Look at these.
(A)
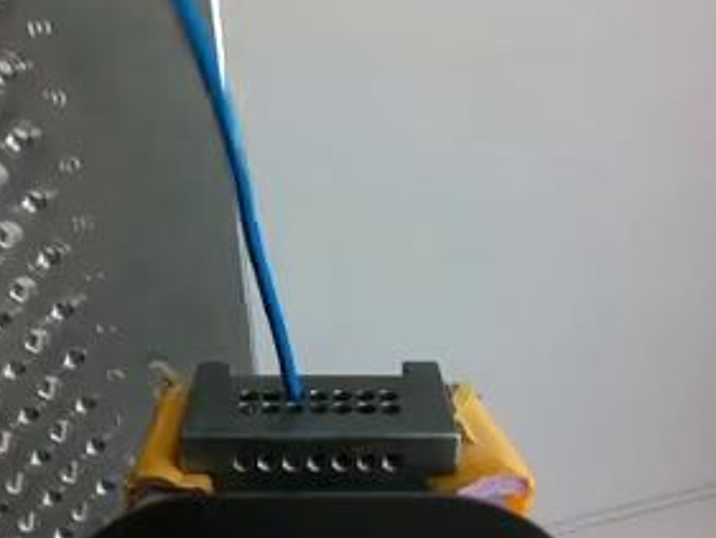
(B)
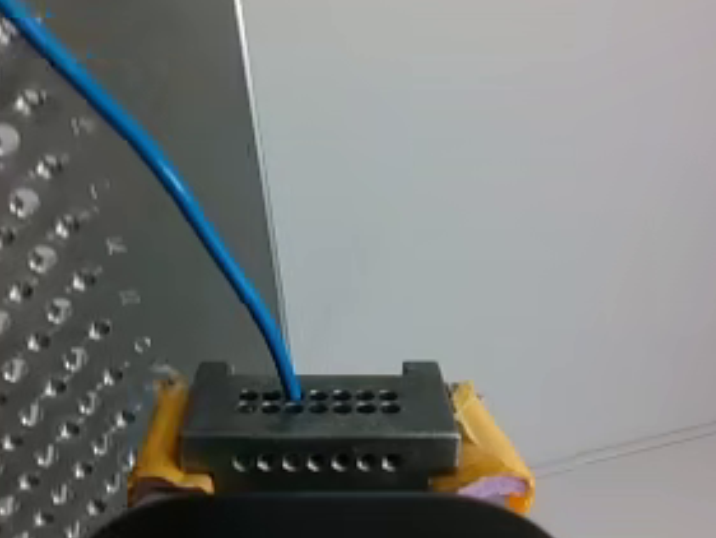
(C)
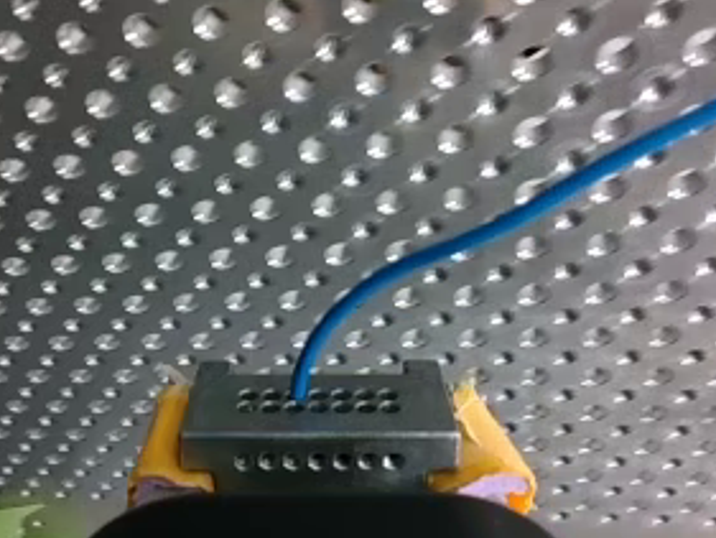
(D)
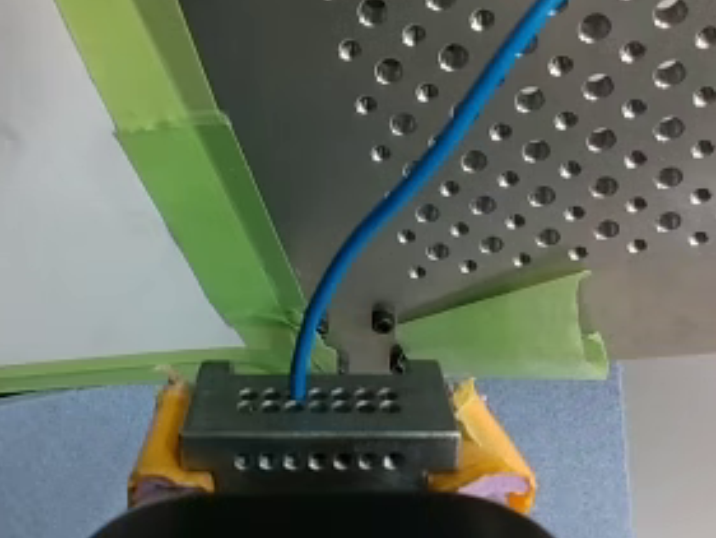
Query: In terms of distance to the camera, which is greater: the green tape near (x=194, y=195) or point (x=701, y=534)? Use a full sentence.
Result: Out of the green tape near (x=194, y=195) and point (x=701, y=534), the one further from the camera is point (x=701, y=534).
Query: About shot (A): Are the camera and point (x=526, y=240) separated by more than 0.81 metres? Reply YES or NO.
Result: YES
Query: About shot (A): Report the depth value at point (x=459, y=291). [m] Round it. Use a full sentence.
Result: The z-distance from the camera to point (x=459, y=291) is 1.10 metres.
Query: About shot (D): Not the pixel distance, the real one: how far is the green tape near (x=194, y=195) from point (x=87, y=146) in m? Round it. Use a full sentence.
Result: The segment joining the green tape near (x=194, y=195) and point (x=87, y=146) has a length of 0.04 metres.
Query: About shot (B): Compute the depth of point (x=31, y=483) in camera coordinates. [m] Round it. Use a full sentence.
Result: The range from the camera to point (x=31, y=483) is 0.28 metres.
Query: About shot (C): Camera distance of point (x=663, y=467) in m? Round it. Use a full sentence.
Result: Relative to the camera, point (x=663, y=467) sits at a depth of 0.30 metres.
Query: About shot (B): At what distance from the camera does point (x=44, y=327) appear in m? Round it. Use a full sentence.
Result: The depth at point (x=44, y=327) is 0.25 metres.
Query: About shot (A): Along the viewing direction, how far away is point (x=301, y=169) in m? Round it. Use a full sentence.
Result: Seen from the camera, point (x=301, y=169) lies at a depth of 0.95 metres.
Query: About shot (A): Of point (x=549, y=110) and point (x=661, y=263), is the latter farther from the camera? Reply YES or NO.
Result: YES
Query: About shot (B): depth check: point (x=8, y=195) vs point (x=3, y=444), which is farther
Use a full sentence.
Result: Between point (x=3, y=444) and point (x=8, y=195), the one that lies farther from the camera is point (x=3, y=444).
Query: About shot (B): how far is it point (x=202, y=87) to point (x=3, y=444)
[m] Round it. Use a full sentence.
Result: A string stretched from point (x=202, y=87) to point (x=3, y=444) would measure 0.15 metres.
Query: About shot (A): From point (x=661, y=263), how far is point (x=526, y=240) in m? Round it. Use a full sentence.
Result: Point (x=661, y=263) and point (x=526, y=240) are 0.24 metres apart.
